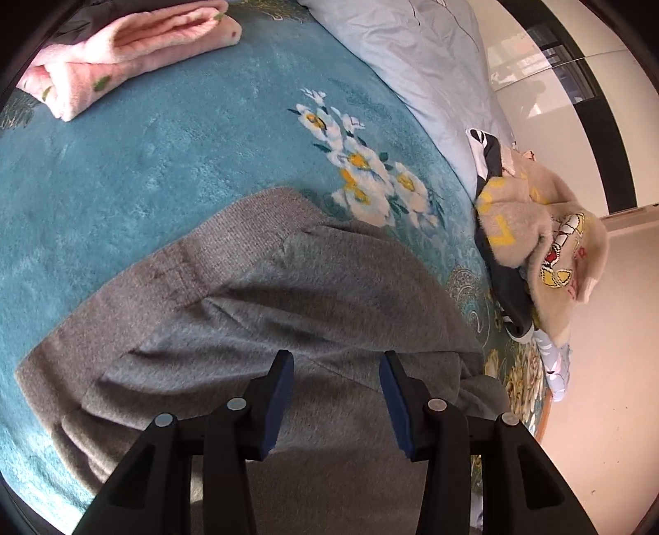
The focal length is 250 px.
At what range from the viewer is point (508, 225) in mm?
328

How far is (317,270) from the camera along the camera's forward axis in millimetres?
149

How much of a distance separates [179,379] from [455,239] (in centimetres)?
36.1

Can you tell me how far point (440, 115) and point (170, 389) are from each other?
0.504m

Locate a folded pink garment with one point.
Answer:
[124, 54]

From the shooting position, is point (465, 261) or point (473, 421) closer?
point (473, 421)

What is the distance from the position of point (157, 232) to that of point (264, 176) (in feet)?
0.314

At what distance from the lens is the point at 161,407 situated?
0.101 meters

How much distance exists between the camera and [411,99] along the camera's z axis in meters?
0.326

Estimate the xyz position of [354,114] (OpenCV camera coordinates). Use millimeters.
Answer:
(27, -221, 265)

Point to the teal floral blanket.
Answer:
[124, 136]

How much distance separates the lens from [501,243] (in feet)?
1.120

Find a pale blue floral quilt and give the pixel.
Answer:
(412,58)

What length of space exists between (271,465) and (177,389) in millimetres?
85

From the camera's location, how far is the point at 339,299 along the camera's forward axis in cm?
15.8

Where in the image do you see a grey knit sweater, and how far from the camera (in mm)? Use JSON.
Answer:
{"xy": [255, 296], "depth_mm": 137}

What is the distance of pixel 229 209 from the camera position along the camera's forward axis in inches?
5.48

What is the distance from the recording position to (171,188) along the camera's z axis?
5.59 inches

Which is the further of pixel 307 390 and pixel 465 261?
pixel 465 261

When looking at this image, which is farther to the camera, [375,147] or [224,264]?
[375,147]

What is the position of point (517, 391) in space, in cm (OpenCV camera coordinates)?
(42.7, 24.0, 43.7)
